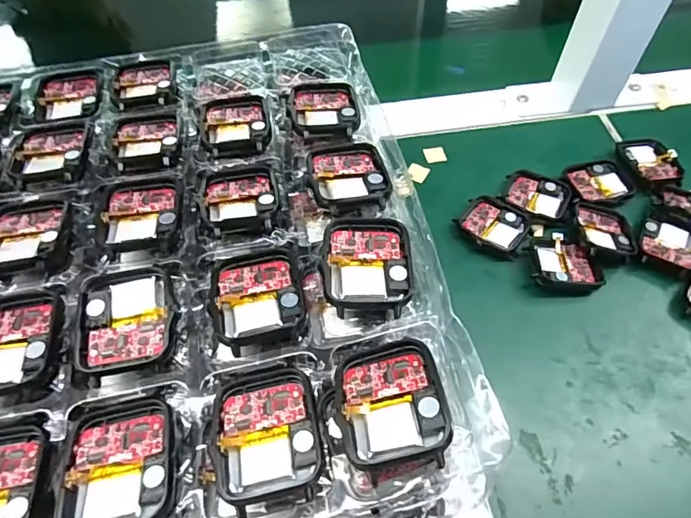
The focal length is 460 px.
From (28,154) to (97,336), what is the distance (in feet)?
0.421

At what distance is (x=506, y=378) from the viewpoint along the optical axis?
0.268m

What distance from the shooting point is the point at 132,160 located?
0.241 m

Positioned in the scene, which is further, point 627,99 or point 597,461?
point 627,99

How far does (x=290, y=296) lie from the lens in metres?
0.191

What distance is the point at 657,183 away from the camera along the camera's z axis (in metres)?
0.326

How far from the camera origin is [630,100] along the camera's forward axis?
1.254 ft

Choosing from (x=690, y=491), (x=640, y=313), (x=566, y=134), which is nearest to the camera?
(x=690, y=491)

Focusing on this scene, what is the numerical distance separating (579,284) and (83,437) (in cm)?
27.4

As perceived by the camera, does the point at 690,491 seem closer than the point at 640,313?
Yes

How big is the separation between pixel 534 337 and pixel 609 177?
0.141m

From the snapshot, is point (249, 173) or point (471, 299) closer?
point (249, 173)

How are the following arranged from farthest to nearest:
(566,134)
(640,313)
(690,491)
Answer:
(566,134)
(640,313)
(690,491)

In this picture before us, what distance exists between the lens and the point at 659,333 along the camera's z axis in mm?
275

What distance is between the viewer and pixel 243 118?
0.259 metres

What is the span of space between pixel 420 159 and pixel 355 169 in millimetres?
142

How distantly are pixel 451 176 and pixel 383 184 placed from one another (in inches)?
5.81

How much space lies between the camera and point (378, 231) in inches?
8.11

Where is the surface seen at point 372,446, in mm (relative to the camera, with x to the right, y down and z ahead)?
(9, 64, 156)

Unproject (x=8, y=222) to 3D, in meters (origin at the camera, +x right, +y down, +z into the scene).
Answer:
(-0.163, -0.018, 0.222)

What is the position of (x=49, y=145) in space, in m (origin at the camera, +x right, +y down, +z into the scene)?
(-0.163, -0.062, 0.253)

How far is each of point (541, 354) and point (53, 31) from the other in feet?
3.675

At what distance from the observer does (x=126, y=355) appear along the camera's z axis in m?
0.183
